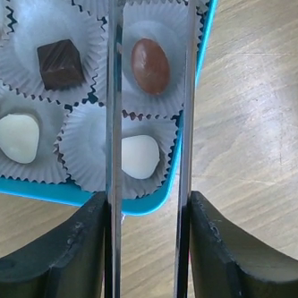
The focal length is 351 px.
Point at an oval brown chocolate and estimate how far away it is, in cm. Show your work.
Position in the image: (150, 65)
Endpoints: (143, 38), (157, 94)
Size in pixels = √((157 − 143)² + (94 − 38)²) = 58 px
True size ≈ 3.7 cm
Distance from the camera = focal length × true size ÷ size in pixels = 351 × 3.7 ÷ 58 = 22.4 cm
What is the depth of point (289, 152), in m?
0.274
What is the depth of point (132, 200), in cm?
23.5
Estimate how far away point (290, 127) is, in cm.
26.9
